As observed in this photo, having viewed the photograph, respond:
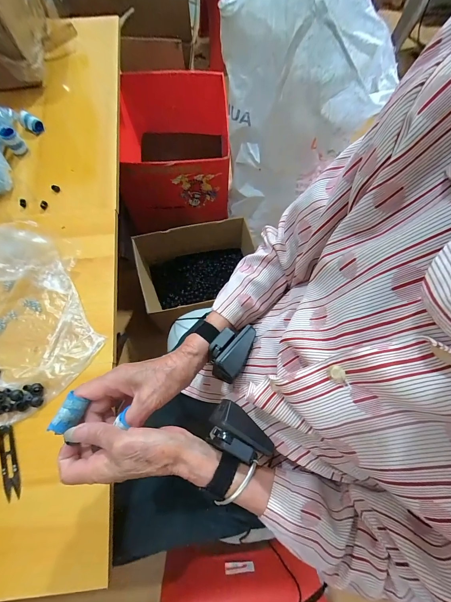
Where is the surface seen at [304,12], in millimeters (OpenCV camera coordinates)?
(131, -470, 476)

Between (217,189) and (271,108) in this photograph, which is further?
(217,189)

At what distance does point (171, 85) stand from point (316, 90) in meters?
0.53

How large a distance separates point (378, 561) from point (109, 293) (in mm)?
479

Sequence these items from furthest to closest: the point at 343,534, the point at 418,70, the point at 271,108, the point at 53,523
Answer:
1. the point at 271,108
2. the point at 53,523
3. the point at 343,534
4. the point at 418,70

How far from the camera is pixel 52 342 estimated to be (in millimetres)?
409

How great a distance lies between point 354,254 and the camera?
0.645 feet

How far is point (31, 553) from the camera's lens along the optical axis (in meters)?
0.30

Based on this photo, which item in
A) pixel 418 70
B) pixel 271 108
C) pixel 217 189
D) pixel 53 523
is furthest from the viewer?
pixel 217 189

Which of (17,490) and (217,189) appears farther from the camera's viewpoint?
(217,189)

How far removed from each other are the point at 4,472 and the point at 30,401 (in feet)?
0.34

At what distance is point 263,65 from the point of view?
61.6 centimetres

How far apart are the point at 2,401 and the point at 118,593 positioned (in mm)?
748

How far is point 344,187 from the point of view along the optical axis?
0.727 feet

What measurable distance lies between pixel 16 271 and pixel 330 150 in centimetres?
73.3

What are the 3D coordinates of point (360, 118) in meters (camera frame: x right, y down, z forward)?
(0.278, -0.369, 0.571)

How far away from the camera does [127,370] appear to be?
0.855 ft

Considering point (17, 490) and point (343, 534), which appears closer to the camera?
point (343, 534)

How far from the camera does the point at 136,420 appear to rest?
245mm

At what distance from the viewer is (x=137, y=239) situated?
2.624 feet

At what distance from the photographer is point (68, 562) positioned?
0.988 feet

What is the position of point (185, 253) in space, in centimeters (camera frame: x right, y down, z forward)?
(-14.0, -15.6, 91.2)

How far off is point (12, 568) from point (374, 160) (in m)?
0.60
